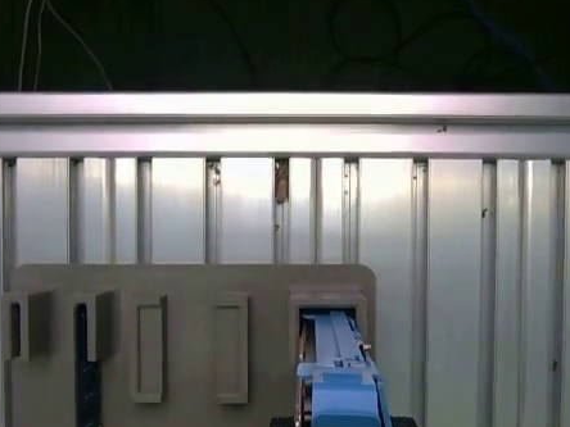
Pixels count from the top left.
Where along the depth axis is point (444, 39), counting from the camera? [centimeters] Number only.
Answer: 109.8
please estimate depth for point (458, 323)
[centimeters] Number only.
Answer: 28.9
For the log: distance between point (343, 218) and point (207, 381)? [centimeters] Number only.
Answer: 12.1
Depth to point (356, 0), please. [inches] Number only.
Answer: 43.6
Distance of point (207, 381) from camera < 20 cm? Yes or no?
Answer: no
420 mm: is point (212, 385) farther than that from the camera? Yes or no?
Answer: no
